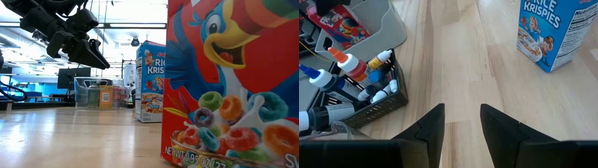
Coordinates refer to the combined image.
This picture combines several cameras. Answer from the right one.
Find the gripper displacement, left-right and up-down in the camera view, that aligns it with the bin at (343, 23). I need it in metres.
Shift 0.269 m left and 0.073 m up.
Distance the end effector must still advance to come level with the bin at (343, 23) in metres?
Around 0.295 m to go.
